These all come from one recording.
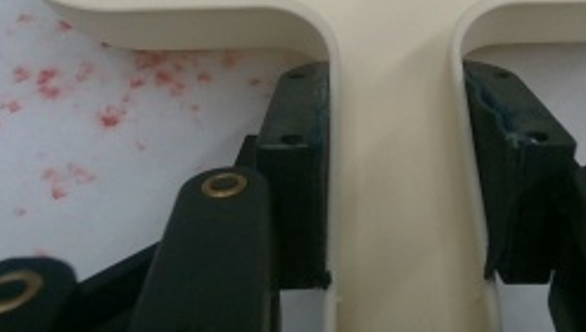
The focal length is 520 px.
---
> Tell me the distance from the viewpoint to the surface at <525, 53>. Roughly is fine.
126 millimetres
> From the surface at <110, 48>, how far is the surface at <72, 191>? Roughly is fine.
39 millimetres
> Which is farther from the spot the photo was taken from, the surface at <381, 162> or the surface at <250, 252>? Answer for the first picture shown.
the surface at <381, 162>
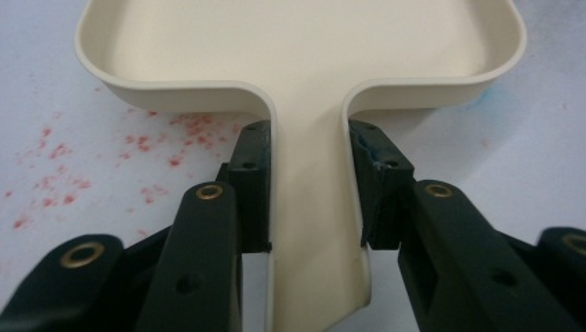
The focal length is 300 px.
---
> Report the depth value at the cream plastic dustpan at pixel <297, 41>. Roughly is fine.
128 millimetres
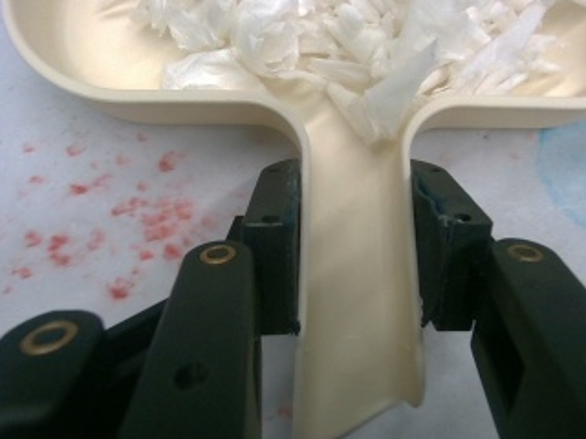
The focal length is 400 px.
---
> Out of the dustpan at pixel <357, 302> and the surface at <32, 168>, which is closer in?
the dustpan at pixel <357, 302>
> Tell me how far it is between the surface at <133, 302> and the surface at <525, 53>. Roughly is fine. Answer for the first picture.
109 millimetres
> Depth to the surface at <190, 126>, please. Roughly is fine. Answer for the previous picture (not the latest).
152 millimetres
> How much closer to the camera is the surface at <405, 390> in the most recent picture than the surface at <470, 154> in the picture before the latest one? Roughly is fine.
54 millimetres
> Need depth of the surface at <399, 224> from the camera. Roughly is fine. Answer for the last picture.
93 millimetres
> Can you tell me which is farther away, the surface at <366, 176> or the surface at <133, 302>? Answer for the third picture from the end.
the surface at <366, 176>
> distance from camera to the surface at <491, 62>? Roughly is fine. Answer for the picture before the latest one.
116 millimetres
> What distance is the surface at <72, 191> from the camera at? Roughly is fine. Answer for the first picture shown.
135 millimetres
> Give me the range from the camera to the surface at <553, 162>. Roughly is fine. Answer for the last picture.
110 millimetres
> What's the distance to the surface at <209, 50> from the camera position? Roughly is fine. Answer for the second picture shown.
126 millimetres
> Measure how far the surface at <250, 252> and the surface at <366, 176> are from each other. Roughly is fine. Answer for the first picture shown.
49 millimetres
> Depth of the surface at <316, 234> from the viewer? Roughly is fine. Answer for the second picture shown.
94 millimetres
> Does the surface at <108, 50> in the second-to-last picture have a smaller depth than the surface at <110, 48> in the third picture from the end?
yes
